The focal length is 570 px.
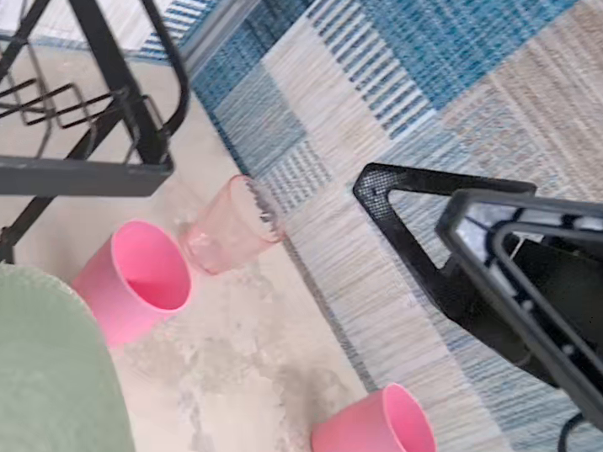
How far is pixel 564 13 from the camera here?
27.24 inches

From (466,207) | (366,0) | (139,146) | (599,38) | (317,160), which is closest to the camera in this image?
(466,207)

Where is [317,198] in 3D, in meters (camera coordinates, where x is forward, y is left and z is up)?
(0.842, -0.011, 0.037)

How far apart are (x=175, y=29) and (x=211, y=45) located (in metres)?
0.067

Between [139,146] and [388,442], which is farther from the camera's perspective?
[388,442]

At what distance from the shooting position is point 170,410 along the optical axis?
19.90 inches

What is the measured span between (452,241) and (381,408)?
16.74 inches

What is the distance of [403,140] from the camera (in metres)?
0.779

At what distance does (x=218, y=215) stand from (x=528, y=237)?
0.428 meters

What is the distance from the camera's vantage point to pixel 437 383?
79.4 centimetres

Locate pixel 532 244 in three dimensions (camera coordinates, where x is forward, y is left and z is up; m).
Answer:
(0.216, -0.072, -0.006)

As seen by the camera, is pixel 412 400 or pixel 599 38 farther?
pixel 599 38

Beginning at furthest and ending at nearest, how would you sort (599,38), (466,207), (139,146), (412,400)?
(599,38), (412,400), (139,146), (466,207)

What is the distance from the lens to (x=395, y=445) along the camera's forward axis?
1.863 feet

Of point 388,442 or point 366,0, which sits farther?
point 366,0

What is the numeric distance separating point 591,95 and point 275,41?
1.261 feet

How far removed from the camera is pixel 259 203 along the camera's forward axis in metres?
0.652

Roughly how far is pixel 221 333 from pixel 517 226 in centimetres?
46.7

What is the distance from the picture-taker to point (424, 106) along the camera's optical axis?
0.763m

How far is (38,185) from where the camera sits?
0.204 meters

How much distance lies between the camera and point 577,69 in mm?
692

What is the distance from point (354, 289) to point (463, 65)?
297 millimetres

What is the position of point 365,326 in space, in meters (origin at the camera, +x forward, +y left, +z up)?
(0.830, -0.076, -0.130)
